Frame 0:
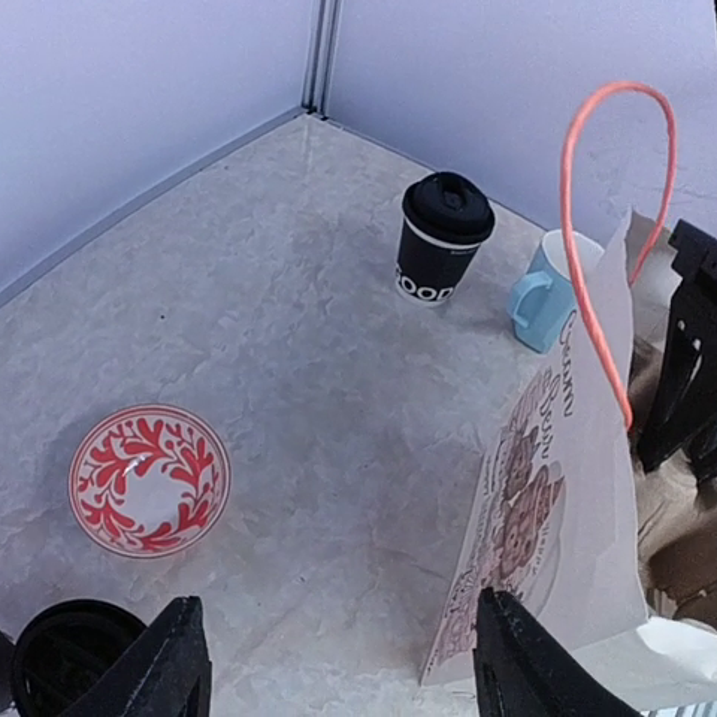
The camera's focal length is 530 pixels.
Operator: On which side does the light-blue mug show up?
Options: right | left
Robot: right
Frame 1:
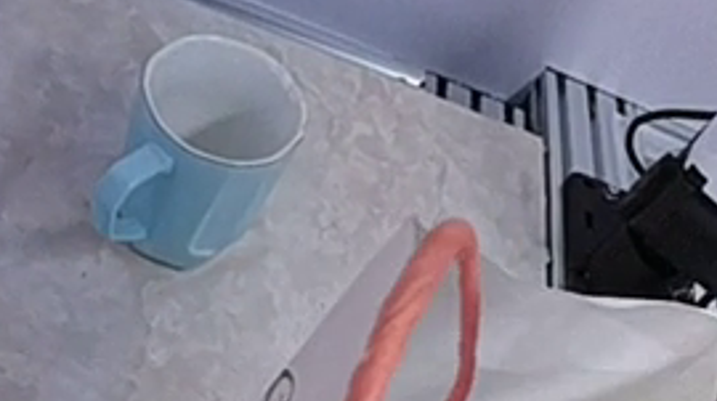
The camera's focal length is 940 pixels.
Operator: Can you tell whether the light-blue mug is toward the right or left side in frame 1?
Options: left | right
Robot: left
